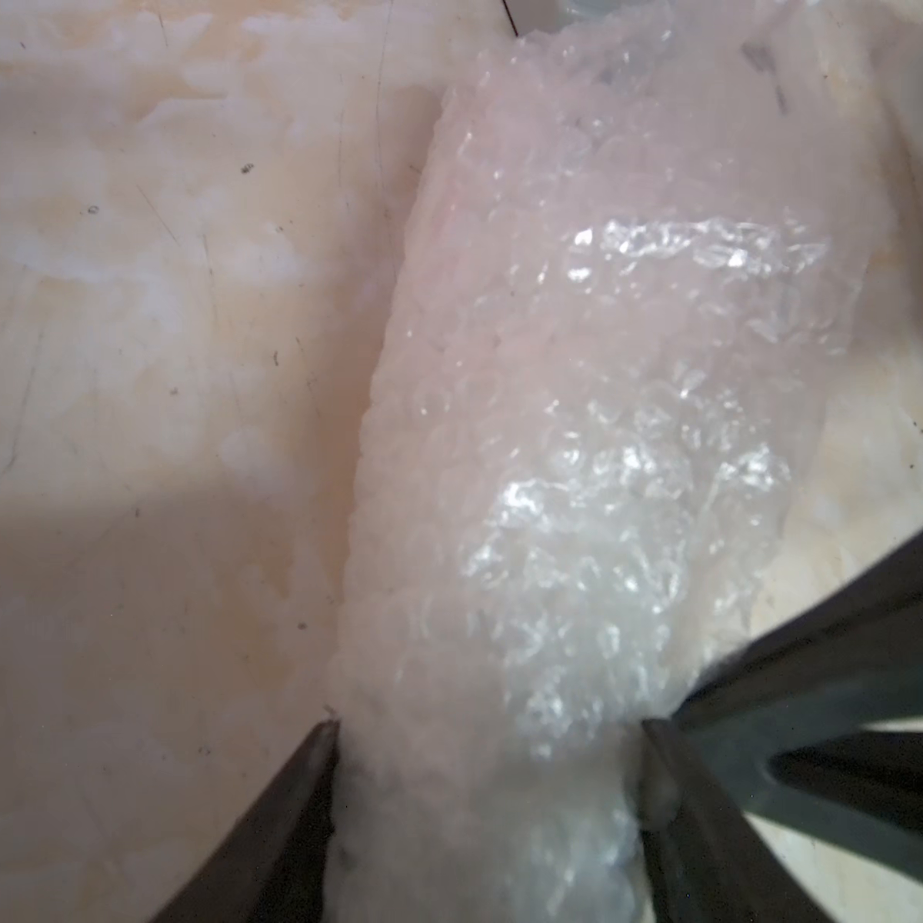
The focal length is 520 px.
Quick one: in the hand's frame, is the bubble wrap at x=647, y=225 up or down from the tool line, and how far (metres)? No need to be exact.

Shift 0.08 m up.

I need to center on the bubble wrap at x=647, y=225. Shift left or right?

Right, no doubt.

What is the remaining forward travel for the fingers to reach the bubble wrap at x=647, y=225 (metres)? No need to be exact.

Still 0.04 m.

